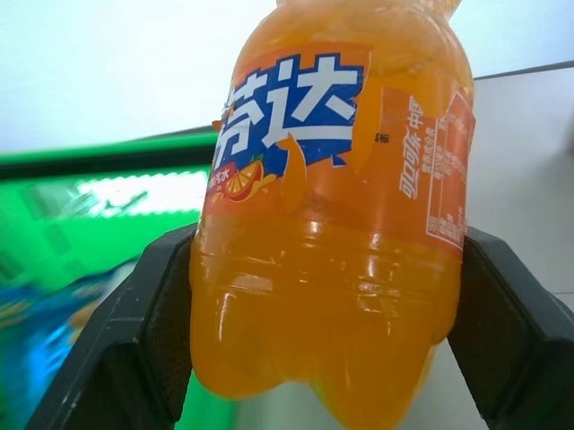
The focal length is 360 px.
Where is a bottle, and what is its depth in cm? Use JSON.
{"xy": [327, 245], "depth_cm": 6.2}
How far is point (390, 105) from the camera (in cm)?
6.7
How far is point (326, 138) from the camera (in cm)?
6.5
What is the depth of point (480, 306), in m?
0.071
